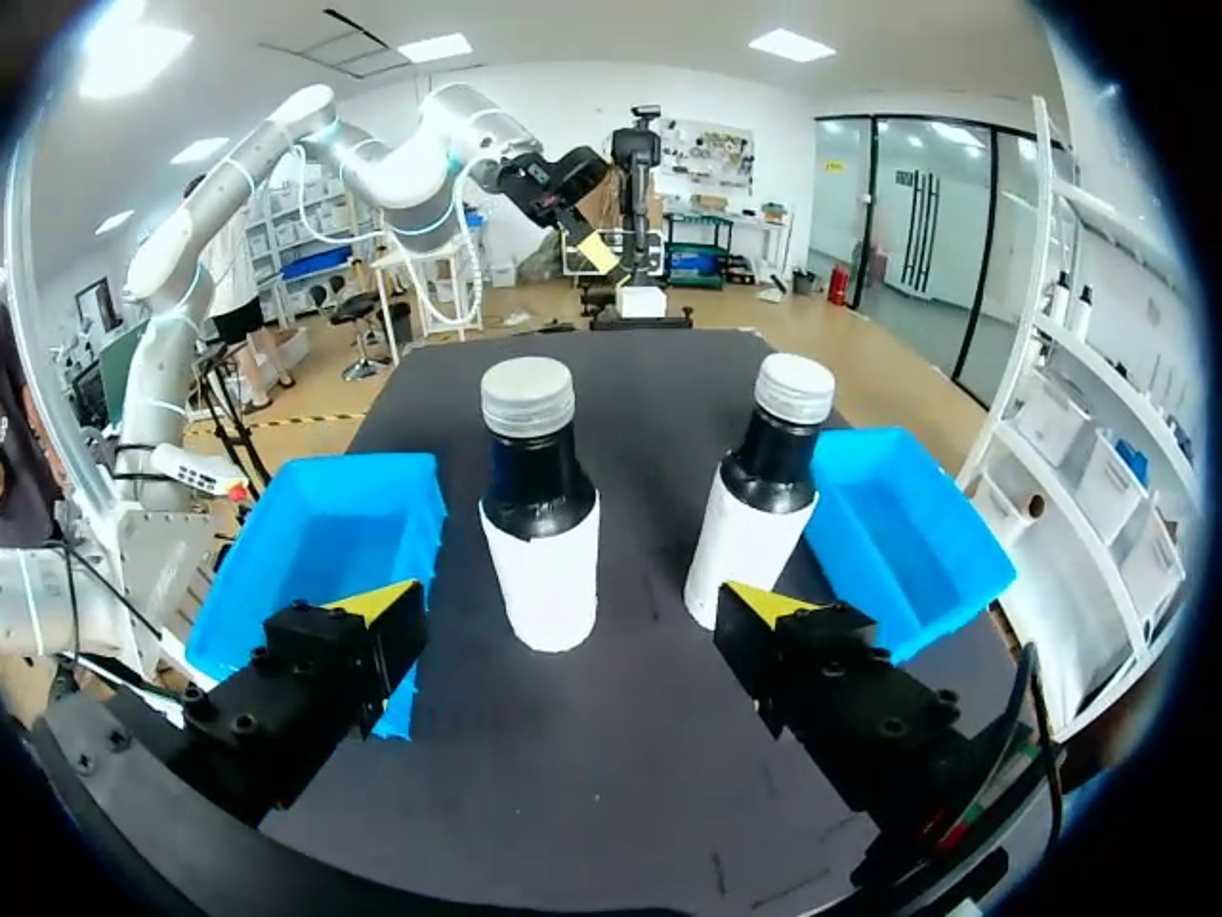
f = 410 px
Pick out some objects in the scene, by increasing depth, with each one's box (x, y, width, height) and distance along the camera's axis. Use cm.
- black bottle: [481, 357, 119, 294], 18.3 cm
- black bottle: [684, 353, 150, 276], 19.8 cm
- blue plastic bin: [806, 428, 210, 235], 32.3 cm
- blue plastic bin: [187, 453, 260, 286], 32.9 cm
- black stool: [328, 292, 63, 88], 214.5 cm
- white box: [617, 287, 49, 32], 244.4 cm
- blue plastic bin: [281, 245, 72, 36], 305.8 cm
- red fire extinguisher: [827, 264, 23, 42], 346.5 cm
- white storage bin: [489, 264, 27, 24], 378.0 cm

